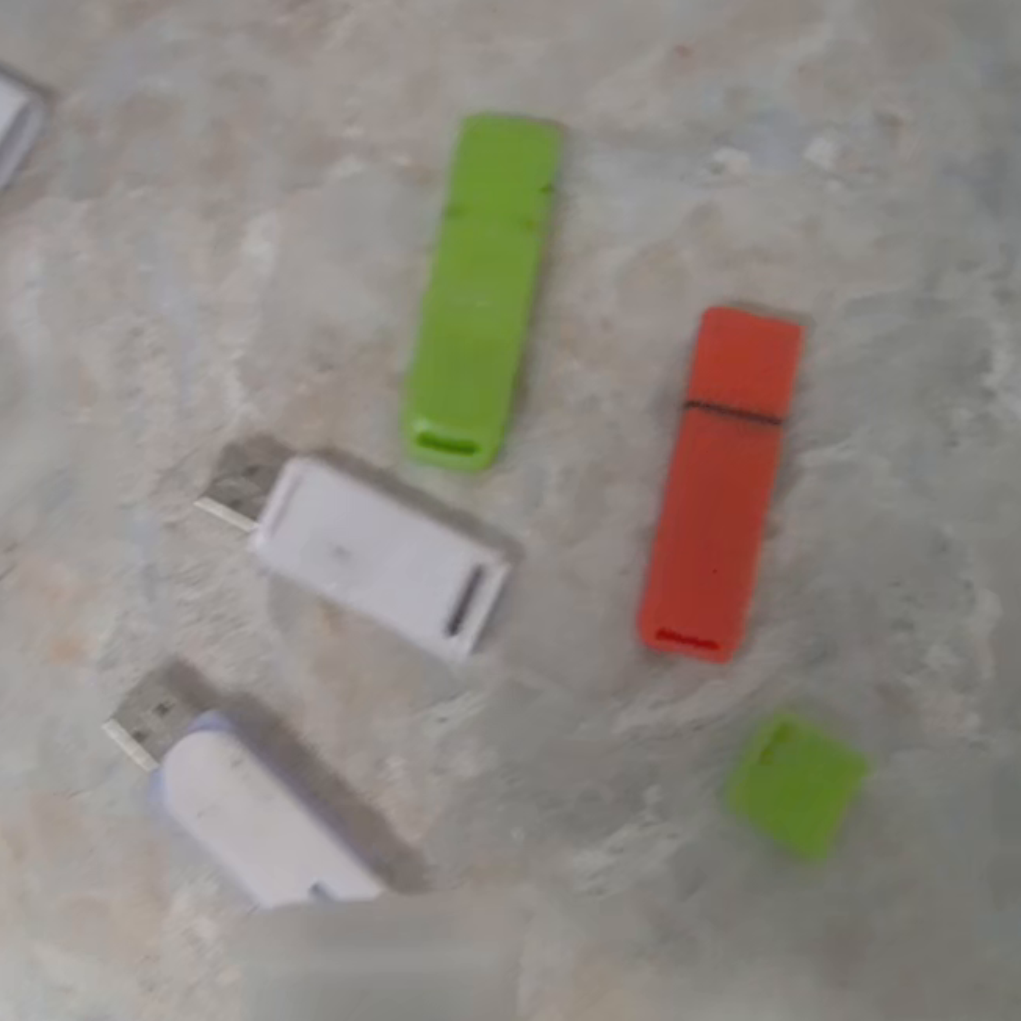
- In a left-right flipped copy of this picture, which side would the capped red drive at <722, 481> be on relative to the lilac-white usb drive at <252, 810>, right or left?
- left
- Rotate the picture so its right edge becomes the top. Is the lilac-white usb drive at <252, 810> now below or above the capped green drive at <487, 287>?
- below
- Which way, right or left in the image, would the loose green cap at <796, 785> be shoved if the white usb drive at <378, 556> were pushed straight into it?
- right
- If you removed whichever of the capped green drive at <487, 287> or the loose green cap at <796, 785> is further left in the image, which would remain?
- the loose green cap
